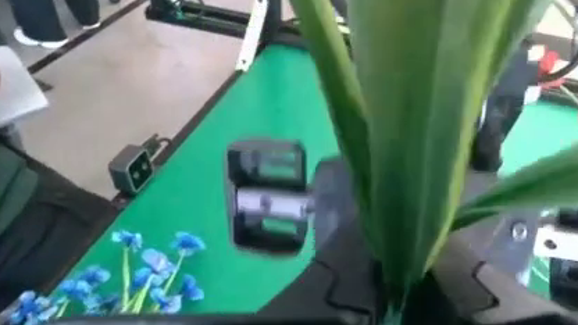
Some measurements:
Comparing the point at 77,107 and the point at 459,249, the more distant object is the point at 77,107.
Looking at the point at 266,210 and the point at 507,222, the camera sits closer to the point at 507,222.
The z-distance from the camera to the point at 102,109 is 2.12 meters.
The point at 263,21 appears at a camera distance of 0.83 meters.
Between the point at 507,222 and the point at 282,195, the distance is 0.10 meters.
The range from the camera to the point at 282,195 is 0.21 meters.
